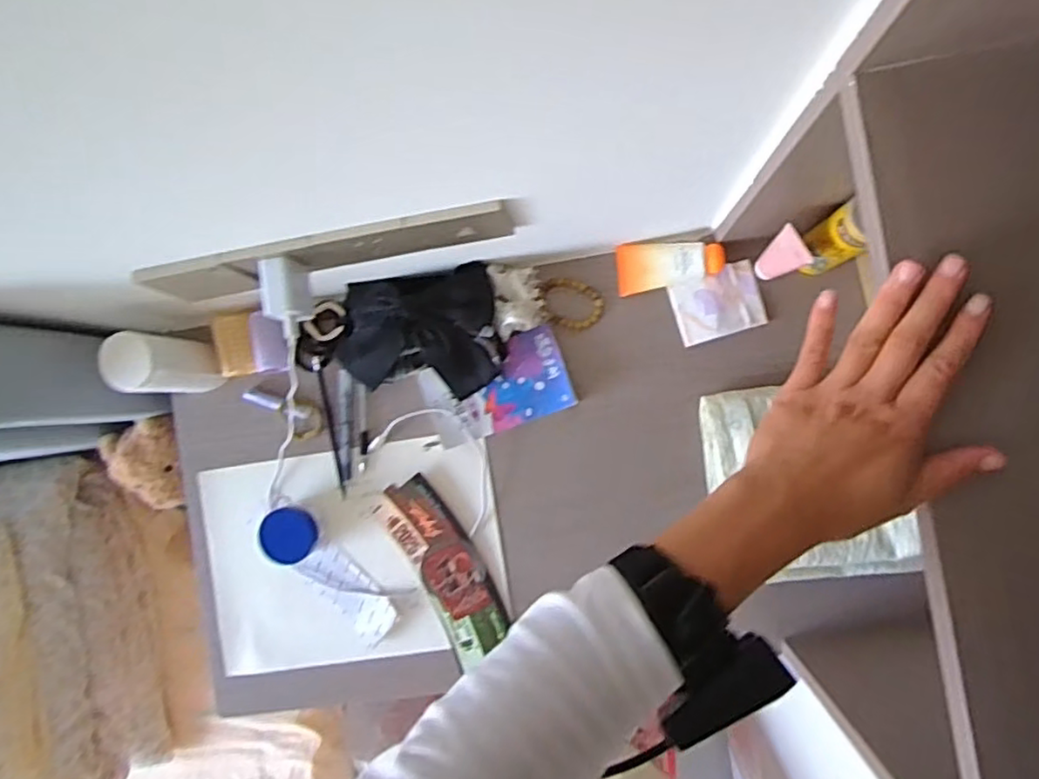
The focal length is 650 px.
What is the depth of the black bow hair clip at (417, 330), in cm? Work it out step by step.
Endpoints: (337, 346), (500, 344)
Actual size ≈ 18.7 cm
Size in the image = √((500 − 337)² + (346 − 344)²) = 163 px
Depth = focal length × actual size / size in the image = 650 × 18.7 / 163 = 74.6 cm
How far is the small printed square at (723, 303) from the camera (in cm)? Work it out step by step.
Endpoints: (674, 316), (760, 290)
Actual size ≈ 10.3 cm
Size in the image = √((760 − 674)² + (316 − 290)²) = 90 px
Depth = focal length × actual size / size in the image = 650 × 10.3 / 90 = 74.4 cm
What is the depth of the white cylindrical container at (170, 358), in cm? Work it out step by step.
Endpoints: (97, 363), (218, 363)
Actual size ≈ 13.7 cm
Size in the image = 218 − 97 = 121 px
Depth = focal length × actual size / size in the image = 650 × 13.7 / 121 = 73.6 cm
